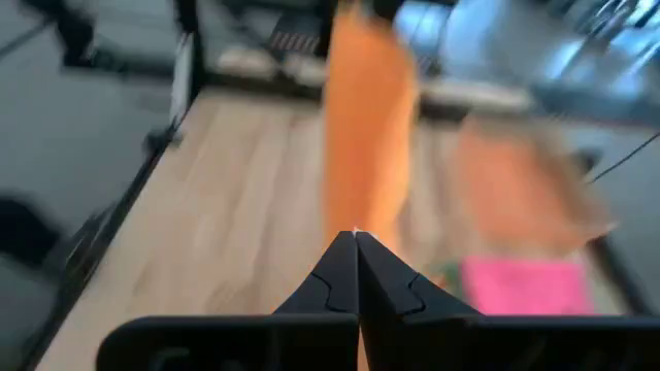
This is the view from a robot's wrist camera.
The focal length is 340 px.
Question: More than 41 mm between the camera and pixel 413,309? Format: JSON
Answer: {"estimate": true}

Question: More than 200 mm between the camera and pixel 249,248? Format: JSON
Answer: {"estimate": true}

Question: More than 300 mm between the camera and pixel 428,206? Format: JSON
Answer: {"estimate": true}

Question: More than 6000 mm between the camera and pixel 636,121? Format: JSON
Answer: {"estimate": false}

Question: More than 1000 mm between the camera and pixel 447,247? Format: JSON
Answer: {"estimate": false}

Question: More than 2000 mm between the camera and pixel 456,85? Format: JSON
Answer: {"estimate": false}

